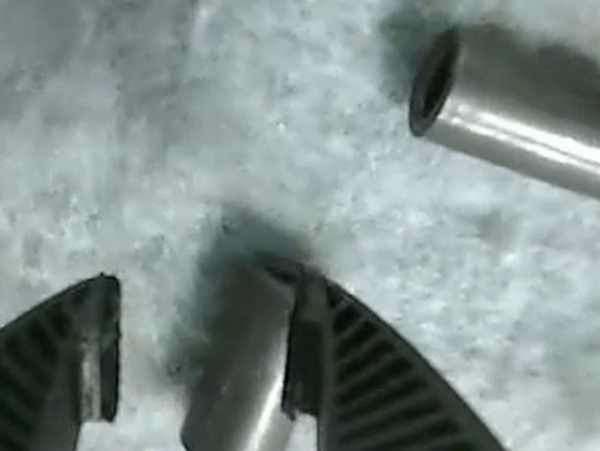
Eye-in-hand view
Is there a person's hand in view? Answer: No, there isn't.
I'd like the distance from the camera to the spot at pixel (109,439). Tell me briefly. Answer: I'd say 0.164 m.
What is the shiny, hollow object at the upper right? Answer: It looks like a metal tube or sleeve.
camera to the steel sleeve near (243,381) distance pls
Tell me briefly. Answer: Close to 0.150 m.
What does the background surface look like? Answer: It is a pale, mottled grey-white surface.
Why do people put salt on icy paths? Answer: To melt the ice.
